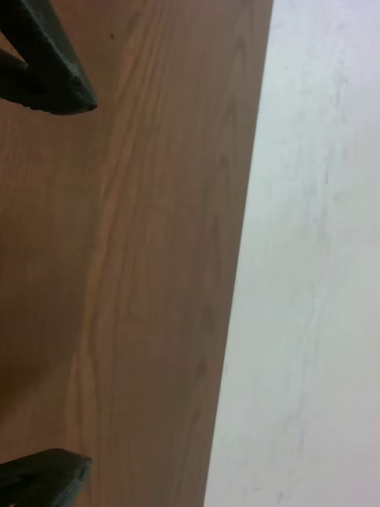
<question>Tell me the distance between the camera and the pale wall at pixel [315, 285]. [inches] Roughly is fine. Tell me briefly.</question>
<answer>That's 22 inches.</answer>
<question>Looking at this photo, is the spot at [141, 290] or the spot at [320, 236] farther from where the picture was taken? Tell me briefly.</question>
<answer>The farther one is the spot at [320, 236].</answer>
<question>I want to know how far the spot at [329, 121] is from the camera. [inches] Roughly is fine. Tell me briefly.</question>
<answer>Approximately 23 inches.</answer>
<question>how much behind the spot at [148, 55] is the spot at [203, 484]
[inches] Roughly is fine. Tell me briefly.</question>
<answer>That's about 7 inches.</answer>
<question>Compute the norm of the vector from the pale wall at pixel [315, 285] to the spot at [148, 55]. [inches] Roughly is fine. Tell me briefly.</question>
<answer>That's roughly 16 inches.</answer>
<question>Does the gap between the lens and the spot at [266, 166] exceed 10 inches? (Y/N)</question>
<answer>Y</answer>
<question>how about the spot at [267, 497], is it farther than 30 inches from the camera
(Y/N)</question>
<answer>N</answer>
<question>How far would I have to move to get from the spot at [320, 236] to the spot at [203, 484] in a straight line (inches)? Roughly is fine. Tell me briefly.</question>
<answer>18 inches</answer>
